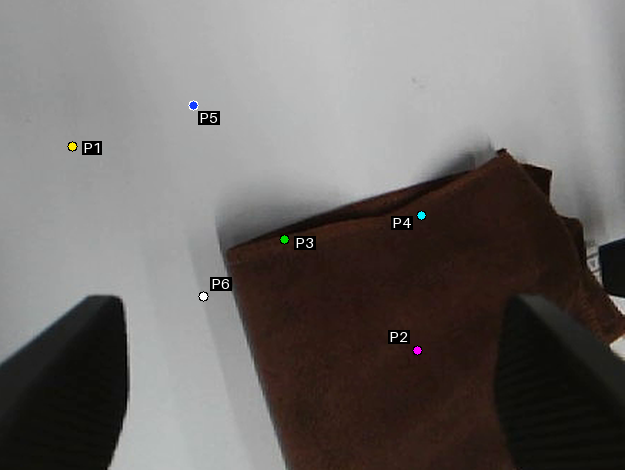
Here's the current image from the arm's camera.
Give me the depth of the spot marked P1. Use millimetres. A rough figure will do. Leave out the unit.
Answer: 253
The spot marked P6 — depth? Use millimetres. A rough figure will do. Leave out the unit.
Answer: 275
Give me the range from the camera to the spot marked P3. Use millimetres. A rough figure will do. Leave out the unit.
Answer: 286
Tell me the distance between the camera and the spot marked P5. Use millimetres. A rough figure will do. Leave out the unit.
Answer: 271
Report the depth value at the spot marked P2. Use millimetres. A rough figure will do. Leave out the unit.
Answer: 310
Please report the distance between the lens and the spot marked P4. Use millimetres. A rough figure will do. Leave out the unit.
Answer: 312
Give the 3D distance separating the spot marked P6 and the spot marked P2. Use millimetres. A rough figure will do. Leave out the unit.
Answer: 97
